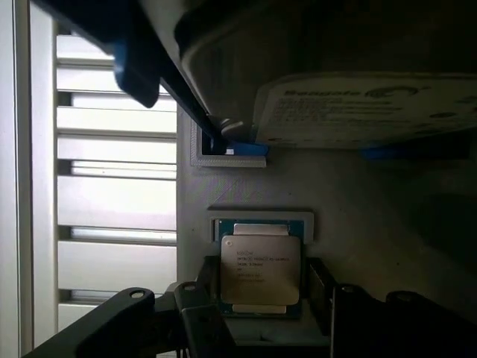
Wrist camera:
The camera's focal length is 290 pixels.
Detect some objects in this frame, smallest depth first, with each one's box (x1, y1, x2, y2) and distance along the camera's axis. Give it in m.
gray plastic bracket: [190, 123, 267, 168]; 0.125 m
gray plastic bracket: [207, 209, 314, 245]; 0.157 m

